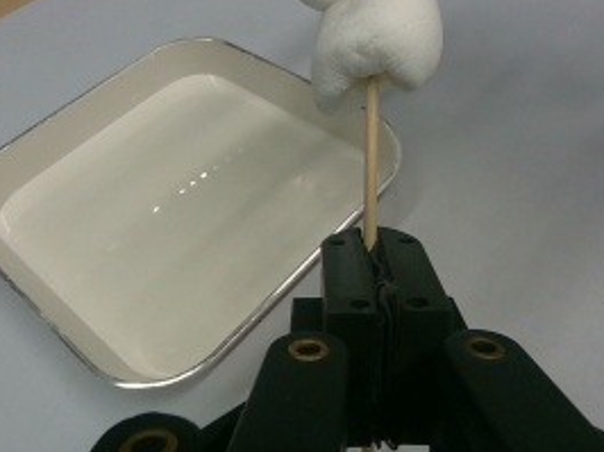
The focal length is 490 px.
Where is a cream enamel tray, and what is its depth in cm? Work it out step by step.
Position in the image: (151, 214)
Opposite edges: (41, 316), (294, 78)
Apparent size = √((294 − 41)² + (316 − 78)²) = 347 px
Physical size ≈ 15.1 cm
Depth = focal length × physical size ÷ apparent size = 490 × 15.1 ÷ 347 = 21.3 cm
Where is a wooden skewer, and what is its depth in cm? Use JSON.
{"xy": [371, 241], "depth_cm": 11.3}
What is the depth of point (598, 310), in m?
0.179
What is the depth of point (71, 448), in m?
0.166
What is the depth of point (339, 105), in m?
0.142
